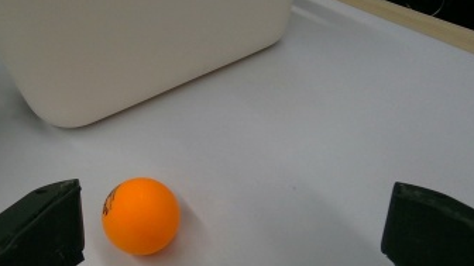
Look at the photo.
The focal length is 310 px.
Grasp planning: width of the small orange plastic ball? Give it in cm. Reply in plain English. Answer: Looks like 3.8 cm.
